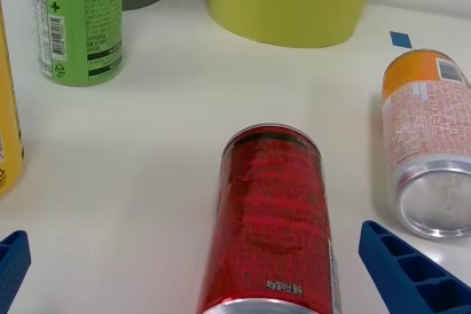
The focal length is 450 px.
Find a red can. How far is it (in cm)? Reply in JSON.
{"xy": [269, 257], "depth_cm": 15.6}
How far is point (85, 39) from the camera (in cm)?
31.1
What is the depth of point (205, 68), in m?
0.375
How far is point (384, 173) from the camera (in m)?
0.279
